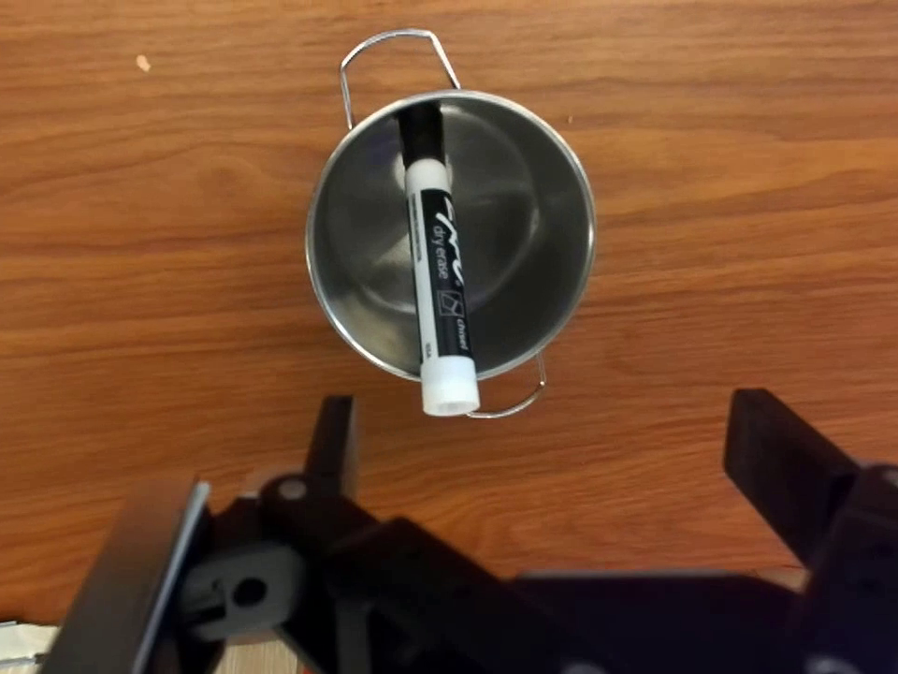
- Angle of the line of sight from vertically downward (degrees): 21
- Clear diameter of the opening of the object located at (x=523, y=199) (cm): 9.0
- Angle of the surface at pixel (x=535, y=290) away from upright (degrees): 14
